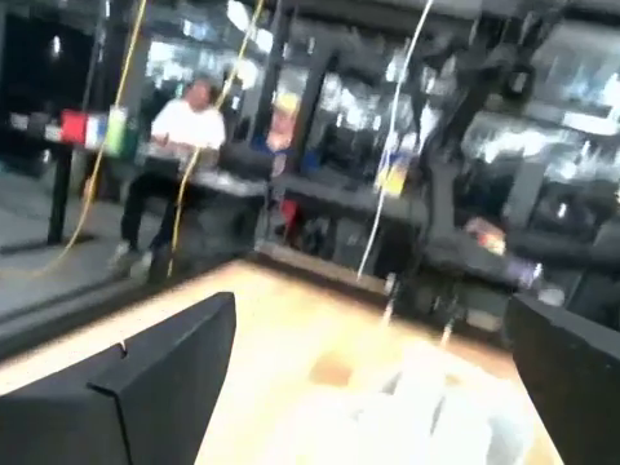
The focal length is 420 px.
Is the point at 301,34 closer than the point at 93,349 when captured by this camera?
No

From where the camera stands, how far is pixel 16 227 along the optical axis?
10.277ft

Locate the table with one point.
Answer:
[234, 184]

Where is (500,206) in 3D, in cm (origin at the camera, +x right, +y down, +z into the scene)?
(146.0, -20.4, 316.5)

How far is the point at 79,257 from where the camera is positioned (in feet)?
9.562

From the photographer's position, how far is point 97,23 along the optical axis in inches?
127.36

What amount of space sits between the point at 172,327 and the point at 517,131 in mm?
3461

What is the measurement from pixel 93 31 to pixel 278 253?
3286 mm

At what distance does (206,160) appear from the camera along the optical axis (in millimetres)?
2379

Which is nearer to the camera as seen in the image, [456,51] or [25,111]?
[456,51]

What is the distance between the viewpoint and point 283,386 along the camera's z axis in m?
0.464

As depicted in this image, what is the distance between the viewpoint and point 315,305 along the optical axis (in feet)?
2.400

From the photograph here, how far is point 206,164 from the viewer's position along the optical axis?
238.1 cm

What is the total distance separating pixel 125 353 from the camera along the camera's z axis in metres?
0.072

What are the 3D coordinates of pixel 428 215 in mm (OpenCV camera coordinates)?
(223, -33, 784)

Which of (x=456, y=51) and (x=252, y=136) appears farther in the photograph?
(x=252, y=136)

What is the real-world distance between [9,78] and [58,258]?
1847 millimetres

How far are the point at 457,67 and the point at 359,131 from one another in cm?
242.6
